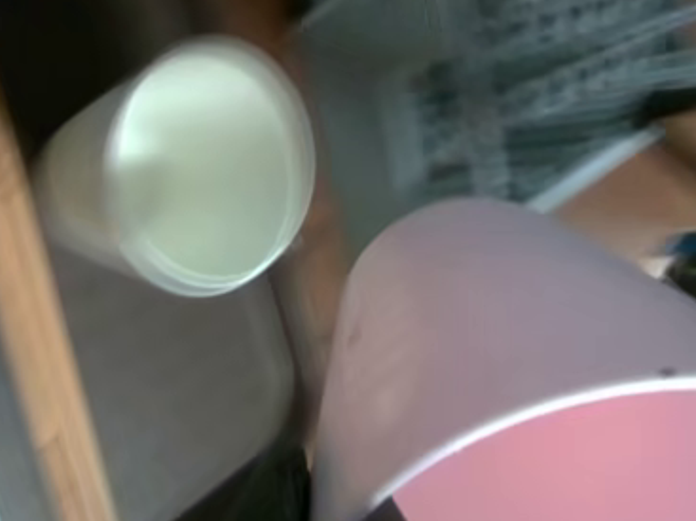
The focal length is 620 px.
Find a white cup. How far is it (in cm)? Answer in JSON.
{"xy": [177, 167], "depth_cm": 25.2}
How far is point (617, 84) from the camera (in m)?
0.532
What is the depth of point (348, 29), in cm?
30.0
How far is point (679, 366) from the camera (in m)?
0.063
